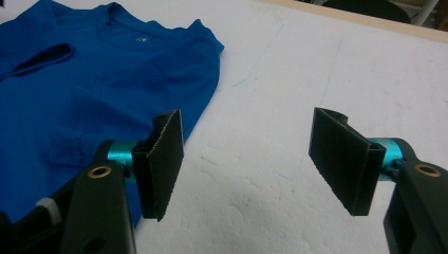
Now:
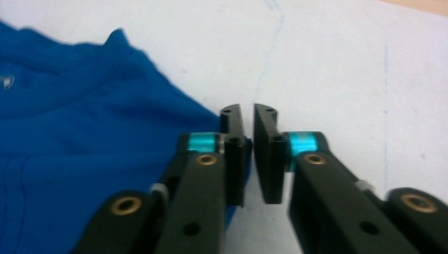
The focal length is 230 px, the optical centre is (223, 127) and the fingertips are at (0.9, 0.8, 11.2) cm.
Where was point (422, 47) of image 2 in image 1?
[362, 40]
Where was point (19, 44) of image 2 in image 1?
[148, 27]
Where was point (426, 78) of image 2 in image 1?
[361, 53]
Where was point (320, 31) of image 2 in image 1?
[304, 31]
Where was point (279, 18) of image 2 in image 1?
[281, 25]
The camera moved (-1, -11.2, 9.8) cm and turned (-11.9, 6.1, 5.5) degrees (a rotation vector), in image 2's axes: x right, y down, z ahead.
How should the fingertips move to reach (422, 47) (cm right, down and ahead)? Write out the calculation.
Match in image 1: (362, 40)
Lens distortion: small
Corrected for the turn = (362, 40) rotated by (11.9, -6.1, -5.5) degrees = (332, -26)
Shift in x = 332 - 422 = -90 px
Pixels from centre = 332 - 223 = 109 px
Depth = (focal length * move right - pixels from centre * move ahead) / shift = (230 * (-1) - 109 * 9.8) / (-90) = (-230 - 1068.2) / (-90) = -1298.2 / (-90) = 14.4 cm
Right of the camera ≈ 12.6 cm
Down from the camera ≈ -5.1 cm
Offset = (right, down, depth) - fingertips = (12.6, -5.1, 14.4) - (0.9, 0.8, 11.2) = (11.7, -5.9, 3.2) cm
Is that point where the fingertips would close? no
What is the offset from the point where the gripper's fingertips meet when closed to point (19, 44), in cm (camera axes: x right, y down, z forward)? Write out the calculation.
Match in image 1: (148, 27)
Lens distortion: small
Corrected for the turn = (148, 27) rotated by (11.9, -6.1, -5.5) degrees = (95, -32)
Shift in x = 95 - 19 = 76 px
Pixels from centre = 95 - 223 = -128 px
Depth = (focal length * move right - pixels from centre * move ahead) / shift = (230 * (-1) - (-128) * 9.8) / 76 = (-230 - (-1254.4)) / 76 = 1024.4 / 76 = 13.5 cm
Right of the camera = (x - centre x) * depth / focal length = (19 - 223) * 13.5 / 230 = -12.0 cm
Down from the camera = (y - centre y) * depth / focal length = (44 - 127) * 13.5 / 230 = -4.9 cm
Offset = (right, down, depth) - fingertips = (-12.0, -4.9, 13.5) - (0.9, 0.8, 11.2) = (-12.9, -5.7, 2.3) cm
Is that point where the fingertips would close? no
